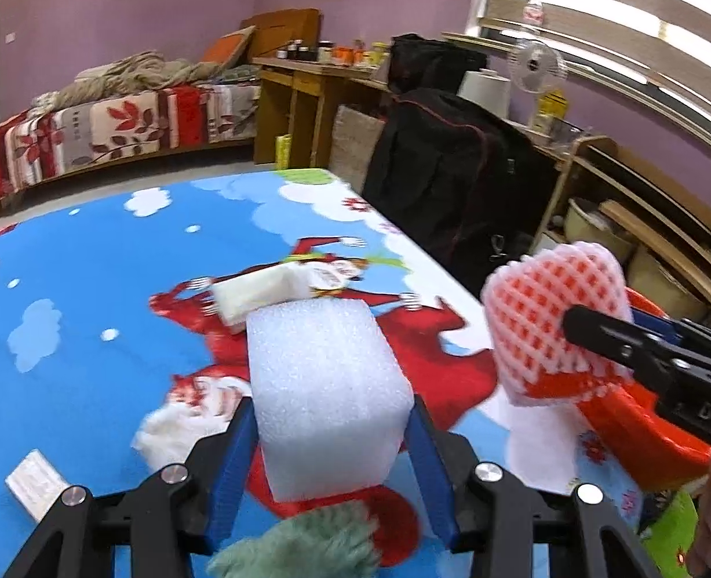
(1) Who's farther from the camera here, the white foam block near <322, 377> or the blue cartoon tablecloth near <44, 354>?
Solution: My answer is the blue cartoon tablecloth.
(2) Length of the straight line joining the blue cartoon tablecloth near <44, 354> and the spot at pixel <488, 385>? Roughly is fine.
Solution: Best guess: 34 cm.
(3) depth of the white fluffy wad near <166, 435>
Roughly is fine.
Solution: It's roughly 15 cm from the lens.
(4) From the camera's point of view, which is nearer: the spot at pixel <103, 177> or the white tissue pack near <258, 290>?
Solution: The white tissue pack near <258, 290> is in front.
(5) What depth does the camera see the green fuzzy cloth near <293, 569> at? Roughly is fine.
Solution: Approximately 10 cm.
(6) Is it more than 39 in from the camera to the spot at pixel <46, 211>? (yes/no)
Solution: Yes.
